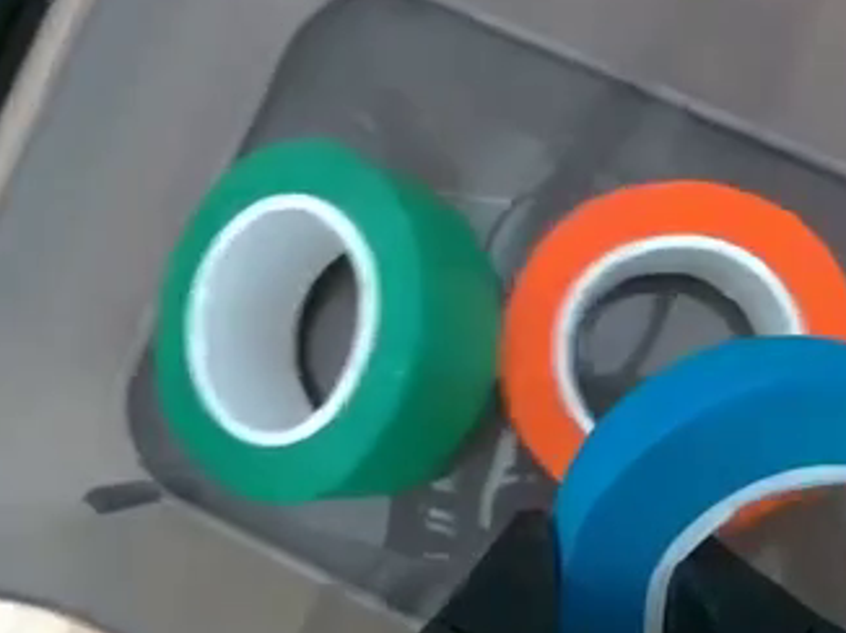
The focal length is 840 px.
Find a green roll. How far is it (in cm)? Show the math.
Location: (307, 206)
Opposite edges: (326, 141), (326, 496)
Span in pixels = 496 - 141 = 355 px
True span ≈ 5.8 cm
Distance from the camera = focal length · true span / span in pixels = 840 · 5.8 / 355 = 13.7 cm
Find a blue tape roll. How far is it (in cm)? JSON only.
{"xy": [779, 413], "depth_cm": 9.1}
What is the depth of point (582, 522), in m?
0.09
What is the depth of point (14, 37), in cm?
18.2
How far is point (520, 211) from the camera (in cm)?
17.1
